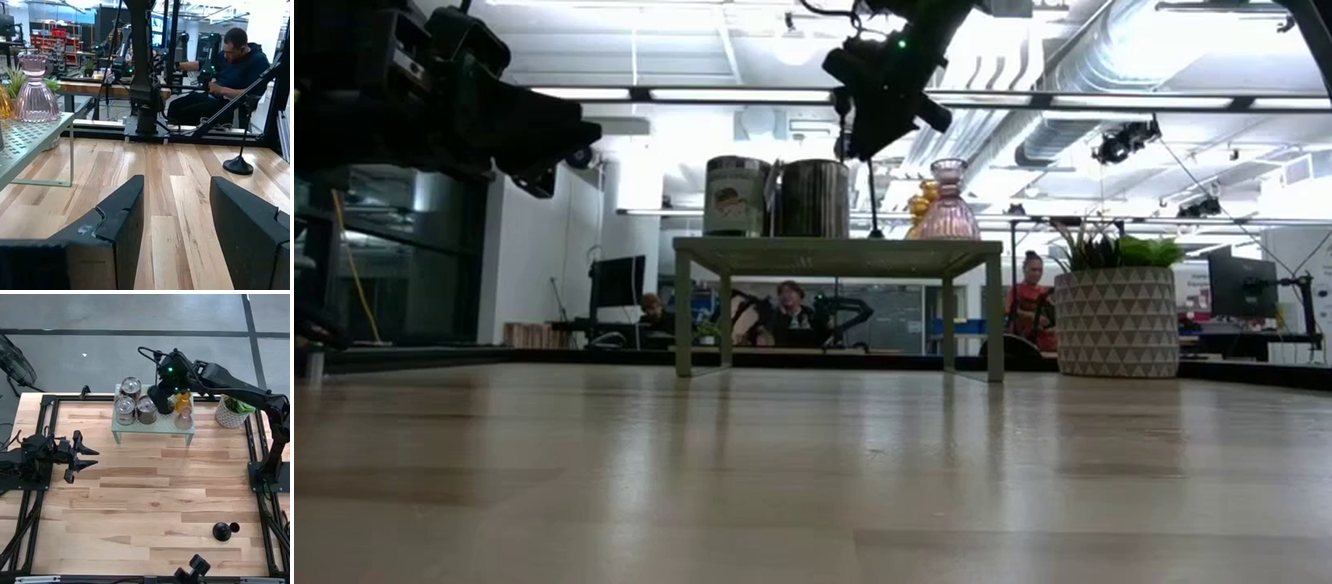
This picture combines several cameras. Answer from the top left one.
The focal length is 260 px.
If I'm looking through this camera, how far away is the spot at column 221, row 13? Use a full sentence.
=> The distance between the lens and the spot at column 221, row 13 is 138.2 inches.
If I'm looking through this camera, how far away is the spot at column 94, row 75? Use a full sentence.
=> The distance between the lens and the spot at column 94, row 75 is 72.8 inches.
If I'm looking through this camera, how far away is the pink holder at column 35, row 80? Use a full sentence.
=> The distance between the lens and the pink holder at column 35, row 80 is 15.2 inches.
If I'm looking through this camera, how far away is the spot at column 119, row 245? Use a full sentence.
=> The distance between the lens and the spot at column 119, row 245 is 2.5 inches.
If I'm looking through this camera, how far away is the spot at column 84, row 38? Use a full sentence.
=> The distance between the lens and the spot at column 84, row 38 is 137.1 inches.
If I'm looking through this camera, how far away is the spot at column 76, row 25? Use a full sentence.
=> The distance between the lens and the spot at column 76, row 25 is 135.7 inches.
